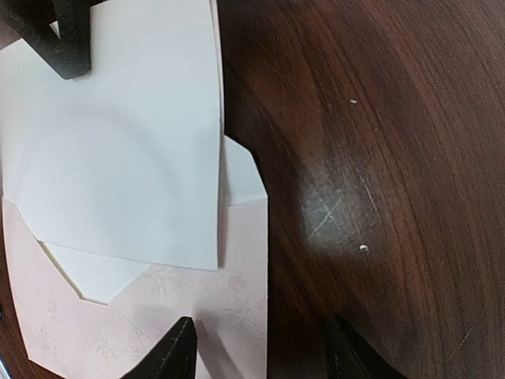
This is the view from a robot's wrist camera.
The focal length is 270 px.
Which half of the picture (left or right) would you mask so that the part of the paper at (111, 150) disappears?
a: left
b: right
Answer: a
Viewed in portrait after a clockwise quarter-turn, does the envelope at (77, 337) lie toward the bottom or top?
a: bottom
b: top
Answer: b
To slide the paper at (111, 150) to the nearest side edge of the photo, which way should it move, left or right?
a: left
b: right
Answer: a
Would a gripper entering from the right border of the photo reach the envelope at (77, 337) sooner than one entering from the left border?
a: no
b: yes
Answer: a
